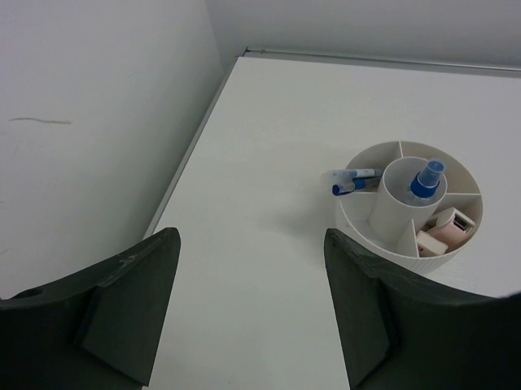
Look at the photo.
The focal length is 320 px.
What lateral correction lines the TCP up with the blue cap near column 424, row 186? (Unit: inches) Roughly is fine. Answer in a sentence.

The side offset from the fingertips to the blue cap near column 424, row 186 works out to 6 in to the right.

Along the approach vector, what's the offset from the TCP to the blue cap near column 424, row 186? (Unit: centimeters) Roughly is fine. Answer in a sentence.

Looking down the gripper's axis, the fingertips are behind the blue cap near column 424, row 186 by 12 cm.

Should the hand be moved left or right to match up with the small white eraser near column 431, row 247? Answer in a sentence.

With the gripper as reference, the small white eraser near column 431, row 247 sits to the right.

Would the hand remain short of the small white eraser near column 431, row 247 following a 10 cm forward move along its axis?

no

